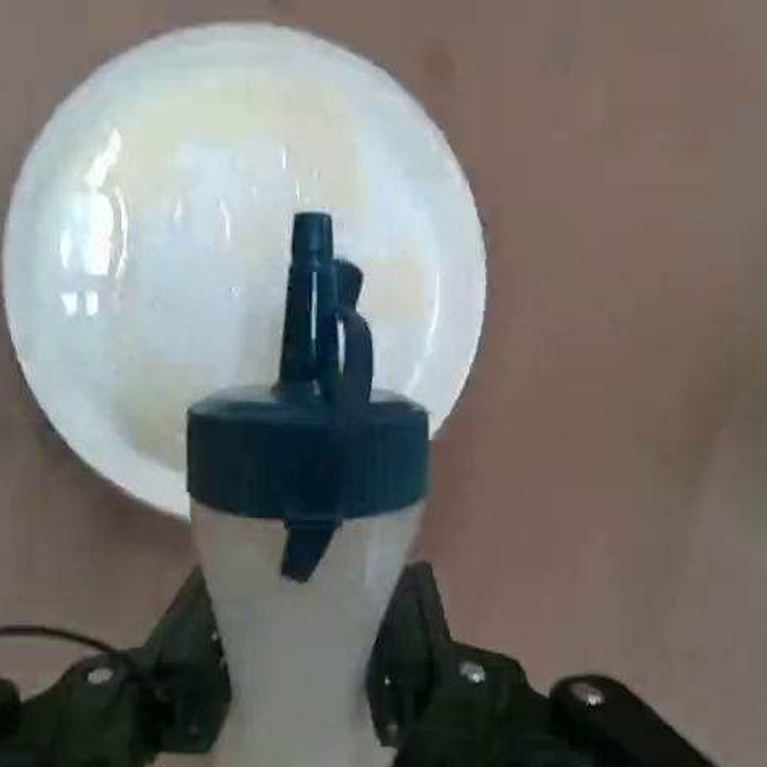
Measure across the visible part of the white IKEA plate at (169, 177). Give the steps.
Real size ≈ 18.0 cm
Edges: (9, 332), (462, 177)
Size in the image = sqrt((462 - 9)^2 + (332 - 177)^2) = 479 px
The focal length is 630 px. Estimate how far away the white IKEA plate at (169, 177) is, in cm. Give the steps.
Distance from the camera = focal length * real size / size in the image = 630 * 18.0 / 479 = 23.7 cm
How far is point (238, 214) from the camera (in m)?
0.242
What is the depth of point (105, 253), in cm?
22.6
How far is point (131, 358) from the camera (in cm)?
23.7
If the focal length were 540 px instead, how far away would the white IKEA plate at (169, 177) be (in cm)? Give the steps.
Distance from the camera = focal length * real size / size in the image = 540 * 18.0 / 479 = 20.3 cm
